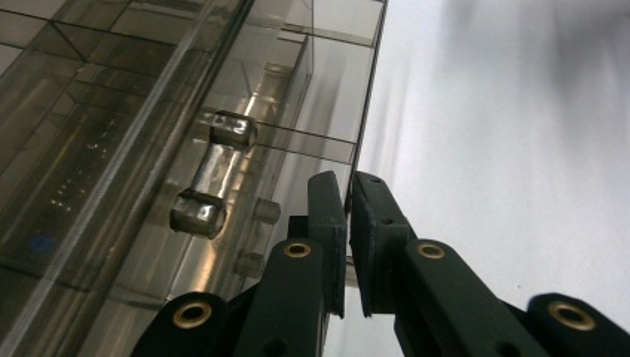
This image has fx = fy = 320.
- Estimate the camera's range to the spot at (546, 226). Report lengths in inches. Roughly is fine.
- 7 in
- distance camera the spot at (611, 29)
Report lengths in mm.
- 234 mm
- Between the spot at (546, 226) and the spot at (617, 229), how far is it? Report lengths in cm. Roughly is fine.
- 4 cm
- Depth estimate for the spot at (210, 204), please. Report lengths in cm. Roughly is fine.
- 7 cm
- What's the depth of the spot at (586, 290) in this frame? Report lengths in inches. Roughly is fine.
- 6 in
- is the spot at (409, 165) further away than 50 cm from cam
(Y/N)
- N
